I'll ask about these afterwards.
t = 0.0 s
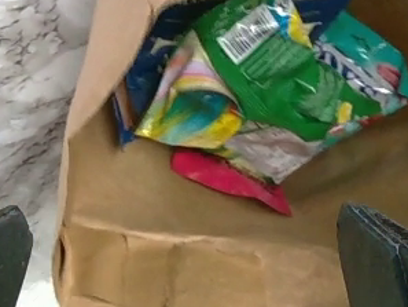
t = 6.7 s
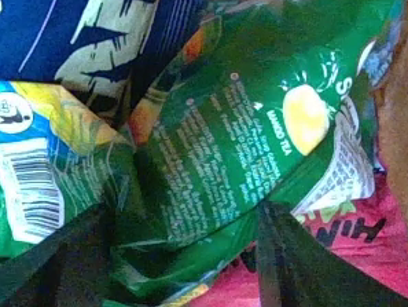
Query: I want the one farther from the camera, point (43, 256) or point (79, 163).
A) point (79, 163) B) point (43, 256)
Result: A)
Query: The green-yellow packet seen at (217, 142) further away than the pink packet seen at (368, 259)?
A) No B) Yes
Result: A)
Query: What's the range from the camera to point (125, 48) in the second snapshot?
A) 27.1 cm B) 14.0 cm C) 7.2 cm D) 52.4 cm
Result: B)
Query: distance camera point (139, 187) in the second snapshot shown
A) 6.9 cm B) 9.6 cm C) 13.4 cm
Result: C)
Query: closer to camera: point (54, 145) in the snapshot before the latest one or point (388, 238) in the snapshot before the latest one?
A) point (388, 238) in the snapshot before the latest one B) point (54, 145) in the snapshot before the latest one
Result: A)
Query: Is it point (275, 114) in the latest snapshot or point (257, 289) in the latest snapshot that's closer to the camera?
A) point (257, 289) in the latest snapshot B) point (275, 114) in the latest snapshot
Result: B)
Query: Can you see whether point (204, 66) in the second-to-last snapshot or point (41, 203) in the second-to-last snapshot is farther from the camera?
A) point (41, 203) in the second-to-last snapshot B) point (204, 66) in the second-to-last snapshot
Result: A)
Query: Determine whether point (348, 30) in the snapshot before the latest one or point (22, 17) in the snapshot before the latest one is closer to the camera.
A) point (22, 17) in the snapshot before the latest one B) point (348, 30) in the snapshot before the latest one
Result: B)
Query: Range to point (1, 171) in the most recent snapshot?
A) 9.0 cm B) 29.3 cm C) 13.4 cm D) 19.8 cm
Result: C)
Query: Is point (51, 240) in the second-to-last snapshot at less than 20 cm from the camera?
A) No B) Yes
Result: A)
